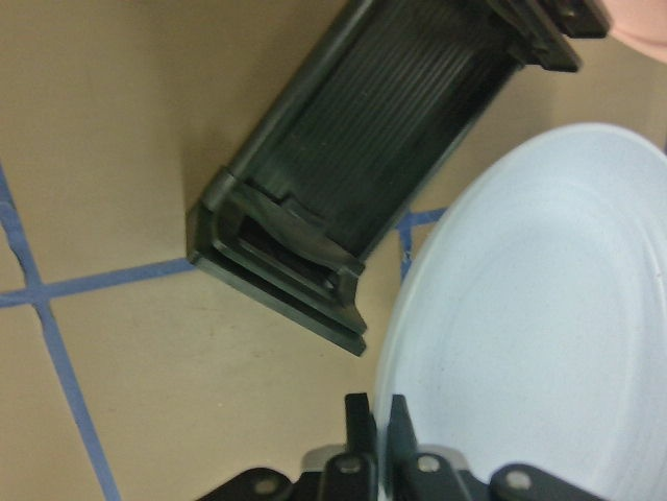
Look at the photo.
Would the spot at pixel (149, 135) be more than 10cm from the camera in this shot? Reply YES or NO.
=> YES
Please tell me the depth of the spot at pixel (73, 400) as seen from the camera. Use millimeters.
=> About 317mm
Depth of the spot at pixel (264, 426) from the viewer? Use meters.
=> About 0.375m
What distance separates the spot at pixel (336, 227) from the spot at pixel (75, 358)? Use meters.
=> About 0.186m
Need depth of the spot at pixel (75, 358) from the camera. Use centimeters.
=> About 30.8cm
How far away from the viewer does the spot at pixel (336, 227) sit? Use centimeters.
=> About 30.8cm
